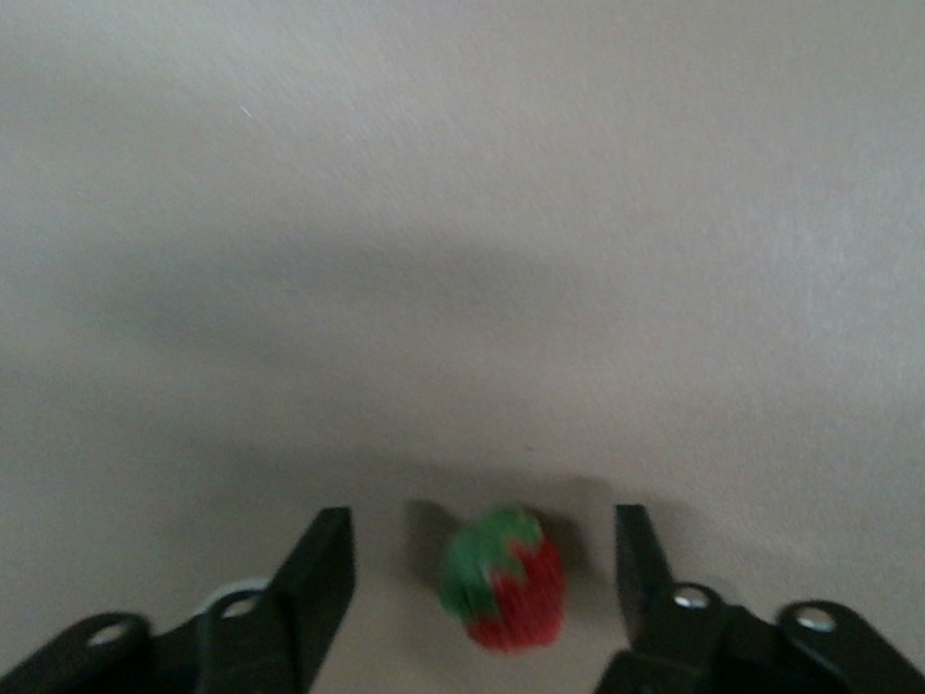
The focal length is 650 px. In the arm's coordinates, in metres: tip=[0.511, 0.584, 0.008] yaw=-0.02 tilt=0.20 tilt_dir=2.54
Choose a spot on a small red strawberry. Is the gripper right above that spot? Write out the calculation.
Small red strawberry: at (500, 572)
Going straight down, the gripper lands at: (483, 530)
Gap right in the image ~ 0.007 m
Gap up in the image ~ -0.005 m
Image right, in the arm's axes = (cos(yaw), sin(yaw)) = (cos(-0.02), sin(-0.02)) = (1.000, -0.020)
Image up, in the arm's axes = (-sin(yaw), cos(yaw)) = (0.020, 1.000)
Move = gap right * image right + gap up * image up = 0.007 * (1.000, -0.020) + (-0.005) * (0.020, 1.000) = (0.007, -0.005) m
Target = tip + move = (0.511, 0.584) + (0.007, -0.005) = (0.518, 0.579) m
Length of the move = sqrt(0.007**2 + (-0.005)**2) = 0.009 m
Lined up (within 0.02 m)? 0.009 < 0.02, so yes
